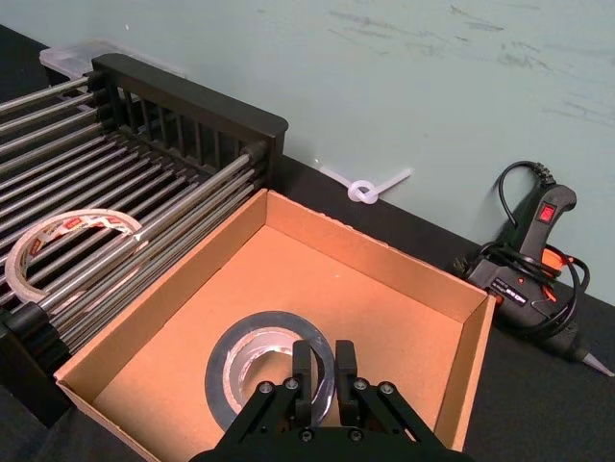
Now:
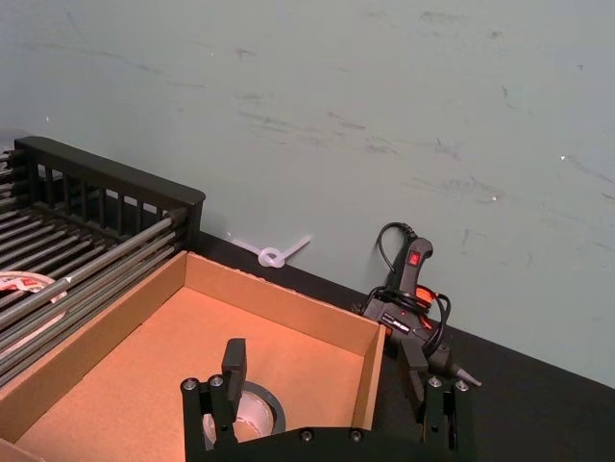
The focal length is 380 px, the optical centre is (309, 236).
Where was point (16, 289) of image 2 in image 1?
[103, 226]
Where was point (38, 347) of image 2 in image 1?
[116, 303]
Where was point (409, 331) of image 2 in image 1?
[526, 303]
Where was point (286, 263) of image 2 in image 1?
[380, 198]
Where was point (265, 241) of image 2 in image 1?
[357, 171]
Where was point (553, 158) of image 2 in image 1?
out of view
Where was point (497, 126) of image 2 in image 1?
out of view
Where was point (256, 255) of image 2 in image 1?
[345, 188]
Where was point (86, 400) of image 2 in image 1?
[166, 350]
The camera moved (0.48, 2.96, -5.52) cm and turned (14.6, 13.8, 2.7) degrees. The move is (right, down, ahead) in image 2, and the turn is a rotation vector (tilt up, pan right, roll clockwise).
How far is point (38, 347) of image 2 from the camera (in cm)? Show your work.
Match in image 1: (116, 303)
Lens distortion: small
Corrected for the turn = (116, 303) rotated by (-14.6, -13.8, -2.7) degrees = (-39, 449)
Shift in y = 449 − 347 = 102 px
Pixels from centre = 449 − 236 = 213 px
Depth = (focal length × move down − pixels from centre × move ahead) ÷ shift = (380 × 2.96 − 213 × (-5.52)) ÷ 102 = (1124.8 − (-1175.76)) ÷ 102 = 2300.56 ÷ 102 = 22.6 cm
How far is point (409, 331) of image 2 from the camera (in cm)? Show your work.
Match in image 1: (526, 303)
Lens distortion: small
Corrected for the turn = (526, 303) rotated by (-14.6, -13.8, -2.7) degrees = (433, 389)
Shift in y = 389 − 331 = 58 px
Pixels from centre = 389 − 236 = 153 px
Depth = (focal length × move down − pixels from centre × move ahead) ÷ shift = (380 × 2.96 − 153 × (-5.52)) ÷ 58 = (1124.8 − (-844.56)) ÷ 58 = 1969.36 ÷ 58 = 34.0 cm
